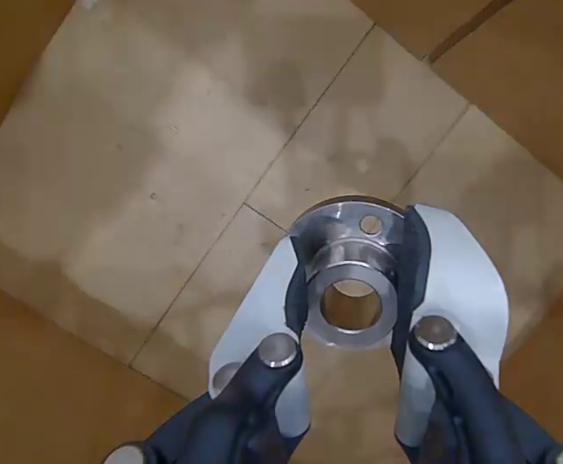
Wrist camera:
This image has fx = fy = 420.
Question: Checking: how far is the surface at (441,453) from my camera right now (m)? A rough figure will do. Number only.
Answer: 0.07

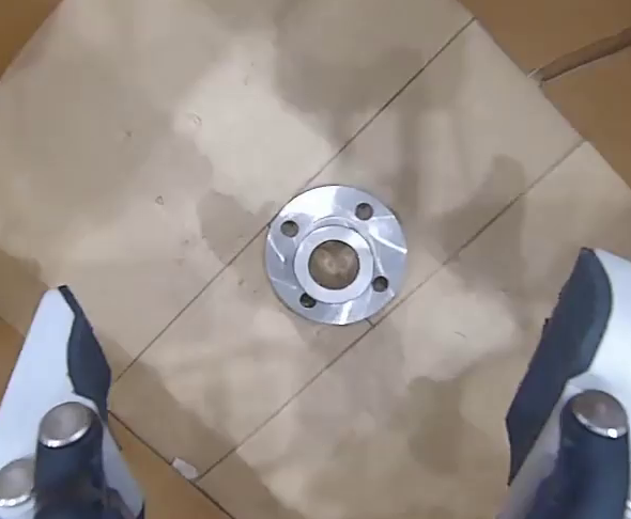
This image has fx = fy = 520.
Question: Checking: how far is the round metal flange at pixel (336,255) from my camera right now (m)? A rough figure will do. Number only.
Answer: 0.21

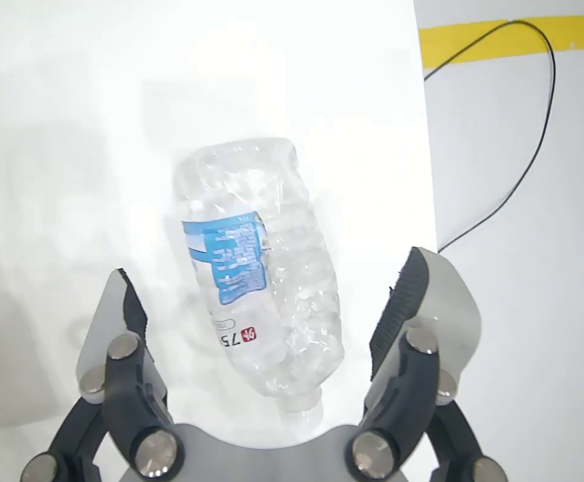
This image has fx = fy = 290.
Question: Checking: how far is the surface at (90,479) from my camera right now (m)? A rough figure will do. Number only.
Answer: 0.07

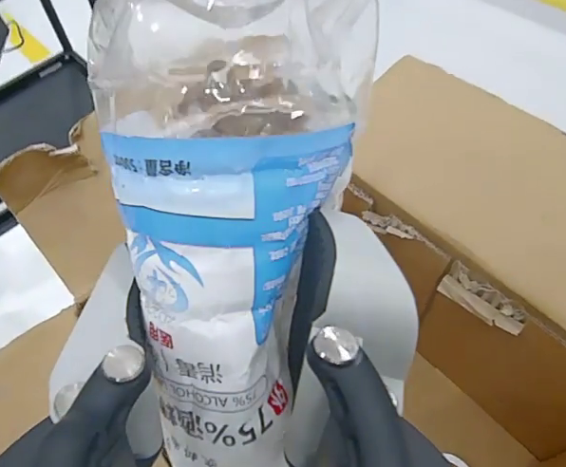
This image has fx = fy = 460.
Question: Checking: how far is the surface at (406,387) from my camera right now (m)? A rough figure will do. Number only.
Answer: 0.43

